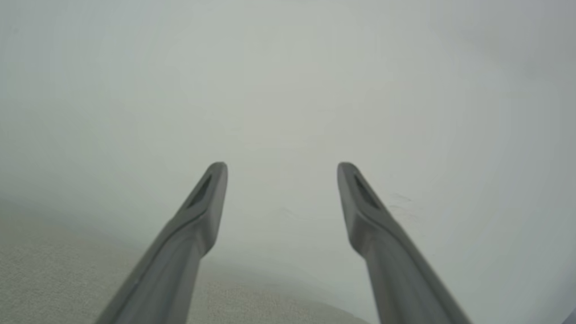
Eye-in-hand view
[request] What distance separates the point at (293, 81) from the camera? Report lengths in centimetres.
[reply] 46.1cm
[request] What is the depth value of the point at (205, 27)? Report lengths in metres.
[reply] 0.437m
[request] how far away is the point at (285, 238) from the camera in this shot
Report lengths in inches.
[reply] 21.6in
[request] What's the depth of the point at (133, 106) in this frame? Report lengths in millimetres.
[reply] 475mm
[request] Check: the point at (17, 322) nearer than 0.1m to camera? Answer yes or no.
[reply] No
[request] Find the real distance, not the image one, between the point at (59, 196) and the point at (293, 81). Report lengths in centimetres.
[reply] 50.4cm
